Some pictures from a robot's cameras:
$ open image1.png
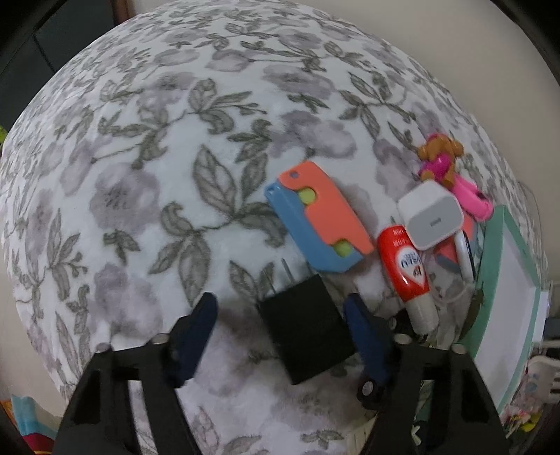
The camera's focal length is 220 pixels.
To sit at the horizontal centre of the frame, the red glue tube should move left.
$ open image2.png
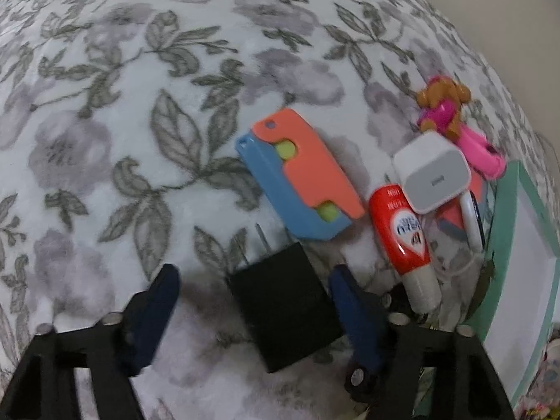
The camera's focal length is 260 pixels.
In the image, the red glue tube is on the right.
